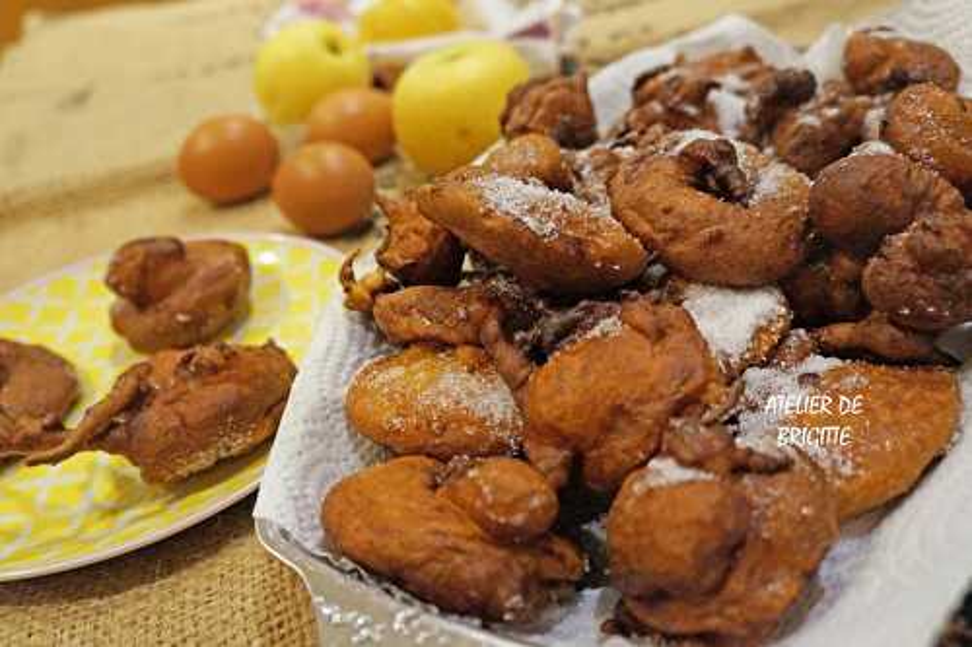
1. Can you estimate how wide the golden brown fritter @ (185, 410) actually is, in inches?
1.8
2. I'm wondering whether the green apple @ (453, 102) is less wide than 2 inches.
No
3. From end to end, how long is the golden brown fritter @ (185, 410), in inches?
4.1
